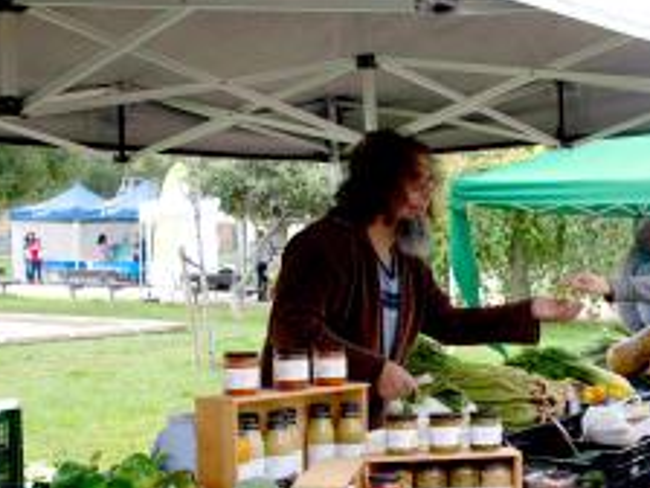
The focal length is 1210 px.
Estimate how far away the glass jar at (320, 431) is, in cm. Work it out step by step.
Edge pixels: (320, 403), (320, 462)
Real span ≈ 17.3 cm
Span in the image = 462 - 403 = 59 px
Depth = focal length * real span / span in the image = 1210 * 17.3 / 59 = 354.8 cm
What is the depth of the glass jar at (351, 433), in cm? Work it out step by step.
Edge pixels: (351, 402), (351, 457)
Real span ≈ 16.4 cm
Span in the image = 457 - 402 = 55 px
Depth = focal length * real span / span in the image = 1210 * 16.4 / 55 = 360.8 cm
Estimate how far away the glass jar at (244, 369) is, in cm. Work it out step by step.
Edge pixels: (241, 350), (241, 393)
Real span ≈ 11.6 cm
Span in the image = 393 - 350 = 43 px
Depth = focal length * real span / span in the image = 1210 * 11.6 / 43 = 326.4 cm
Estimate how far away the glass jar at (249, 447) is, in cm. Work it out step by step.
Edge pixels: (251, 412), (251, 480)
Real span ≈ 18.1 cm
Span in the image = 480 - 412 = 68 px
Depth = focal length * real span / span in the image = 1210 * 18.1 / 68 = 322.1 cm
